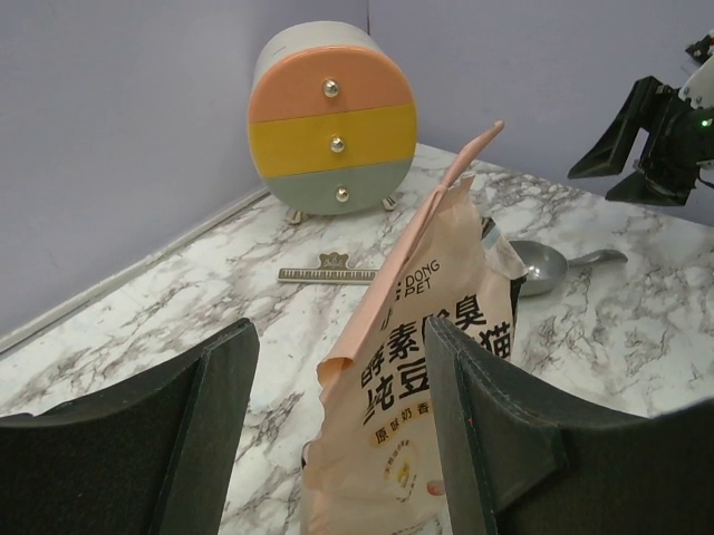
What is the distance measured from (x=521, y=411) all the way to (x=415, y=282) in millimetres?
175

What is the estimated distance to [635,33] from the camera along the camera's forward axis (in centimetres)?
59.2

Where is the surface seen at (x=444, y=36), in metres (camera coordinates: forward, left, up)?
(0.761, -0.146, 0.416)

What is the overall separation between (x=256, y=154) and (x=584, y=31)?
19.86 inches

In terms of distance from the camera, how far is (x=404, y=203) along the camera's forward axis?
0.72 meters

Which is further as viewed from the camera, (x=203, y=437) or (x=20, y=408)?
(x=20, y=408)

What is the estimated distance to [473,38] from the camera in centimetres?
73.3

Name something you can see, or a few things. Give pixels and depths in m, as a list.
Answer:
- pouch (441, 269): 0.261 m

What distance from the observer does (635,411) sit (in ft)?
1.39

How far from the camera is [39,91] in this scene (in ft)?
1.59

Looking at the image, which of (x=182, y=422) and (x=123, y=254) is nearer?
(x=182, y=422)

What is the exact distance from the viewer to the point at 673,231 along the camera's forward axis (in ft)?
2.04

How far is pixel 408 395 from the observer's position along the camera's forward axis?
10.91 inches

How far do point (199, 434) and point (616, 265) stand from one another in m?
0.61

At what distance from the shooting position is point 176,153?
642mm

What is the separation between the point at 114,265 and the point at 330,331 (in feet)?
1.16

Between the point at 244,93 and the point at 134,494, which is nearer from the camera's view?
the point at 134,494

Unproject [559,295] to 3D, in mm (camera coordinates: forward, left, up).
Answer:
(544, -248, -28)
